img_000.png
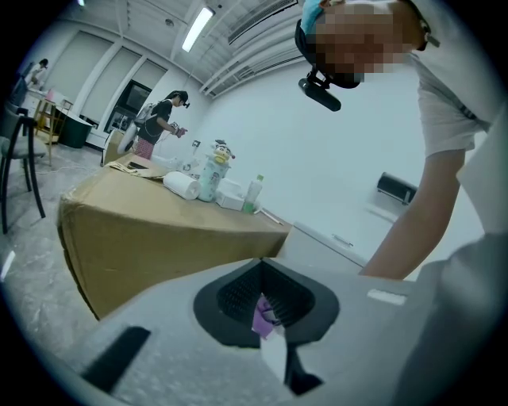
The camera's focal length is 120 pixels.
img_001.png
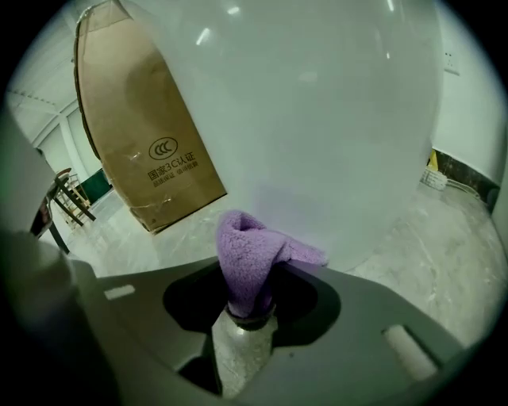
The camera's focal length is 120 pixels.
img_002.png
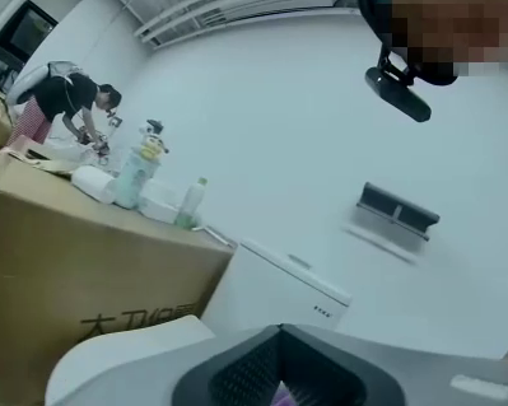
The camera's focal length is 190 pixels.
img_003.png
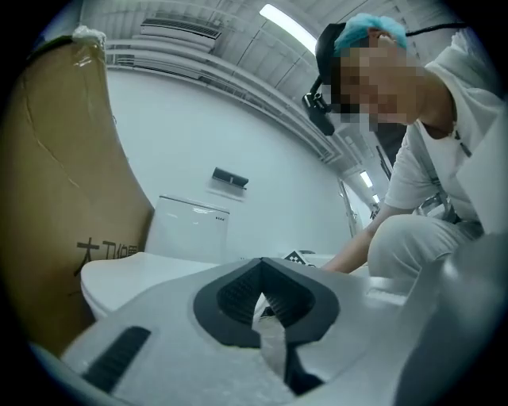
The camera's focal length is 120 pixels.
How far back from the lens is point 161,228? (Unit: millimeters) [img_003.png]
433 millimetres.
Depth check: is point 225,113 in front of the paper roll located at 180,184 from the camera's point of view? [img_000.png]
No.
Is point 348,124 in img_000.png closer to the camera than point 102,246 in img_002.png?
No.
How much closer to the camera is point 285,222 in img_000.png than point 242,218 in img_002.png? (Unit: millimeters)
187 millimetres.
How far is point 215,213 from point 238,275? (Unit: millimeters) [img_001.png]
219 millimetres.
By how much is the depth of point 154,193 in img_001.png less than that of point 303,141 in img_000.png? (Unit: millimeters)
570 millimetres.
